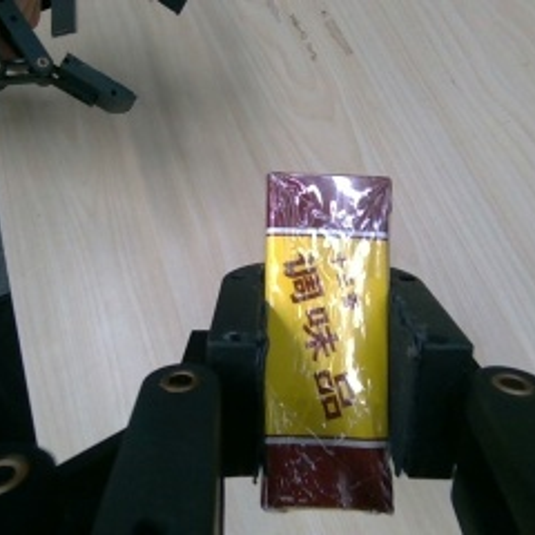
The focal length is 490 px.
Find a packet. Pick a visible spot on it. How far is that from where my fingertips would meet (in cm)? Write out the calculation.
Where the fingertips would meet: pixel (307, 295), depth: about 11.2 cm
Packet: pixel (326, 469), depth: about 8.4 cm
Forward = object depth - fingertip depth = 8.4 - 11.2 = -2.8 cm
Right of the fingertips: about 0.1 cm
Down from the fingertips: about 2.9 cm
Total distance = sqrt(forward^2 + right^2 + down^2) = sqrt((-2.8)^2 + 0.1^2 + 2.9^2) = 4.0 cm
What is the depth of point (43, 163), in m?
0.37
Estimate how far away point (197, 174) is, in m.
0.35
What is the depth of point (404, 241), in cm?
31.0
